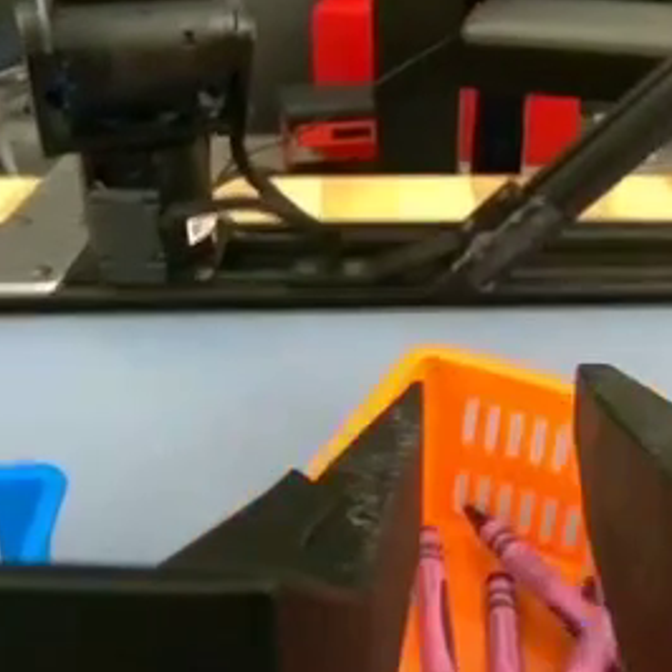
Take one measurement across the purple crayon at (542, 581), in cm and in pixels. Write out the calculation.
Physical size ≈ 4.8 cm
Edges: (465, 507), (585, 622)
Apparent size = √((585 − 465)² + (622 − 507)²) = 166 px
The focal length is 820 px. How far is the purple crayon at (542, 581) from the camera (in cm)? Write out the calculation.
Depth = focal length × physical size ÷ apparent size = 820 × 4.8 ÷ 166 = 23.7 cm
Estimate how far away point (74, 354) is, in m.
0.324
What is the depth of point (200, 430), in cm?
28.8
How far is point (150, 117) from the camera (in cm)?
31.8
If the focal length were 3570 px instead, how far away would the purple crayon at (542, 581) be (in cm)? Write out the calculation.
Depth = focal length × physical size ÷ apparent size = 3570 × 4.8 ÷ 166 = 103.2 cm
